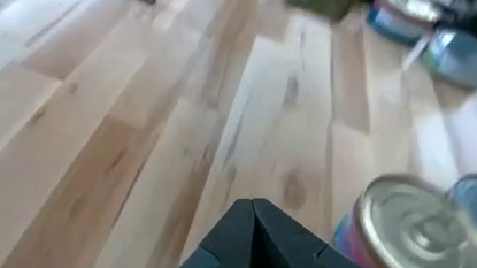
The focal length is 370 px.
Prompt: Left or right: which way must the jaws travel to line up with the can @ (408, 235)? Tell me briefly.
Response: Measured against the claw, the can @ (408, 235) lies right.

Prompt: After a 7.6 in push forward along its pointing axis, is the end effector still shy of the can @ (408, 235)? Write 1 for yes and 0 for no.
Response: 0

